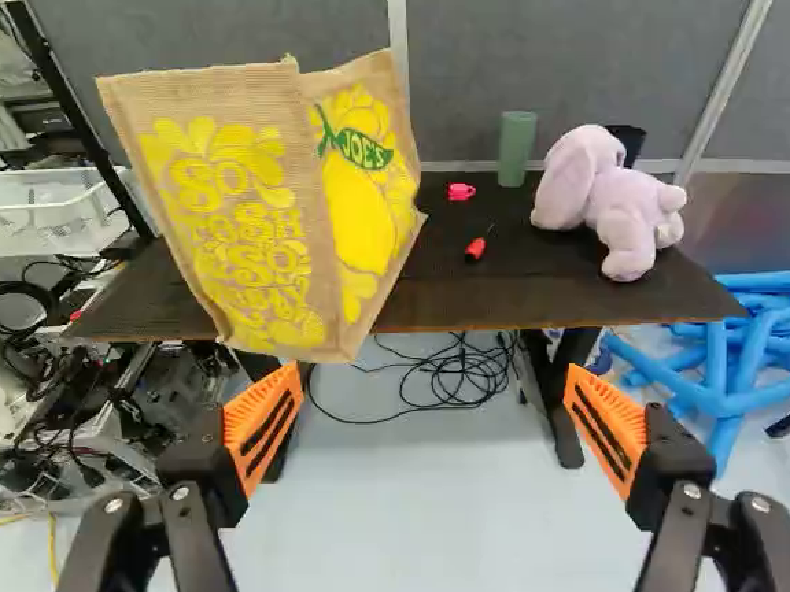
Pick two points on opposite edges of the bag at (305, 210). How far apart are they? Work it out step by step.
Physical span ~ 35.0 cm
Opposite edges: (159, 224), (413, 200)
Span in the image = sqrt((413 - 159)**2 + (224 - 200)**2) = 255 px
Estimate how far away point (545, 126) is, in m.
0.904
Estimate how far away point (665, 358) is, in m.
1.138
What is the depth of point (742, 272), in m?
1.276
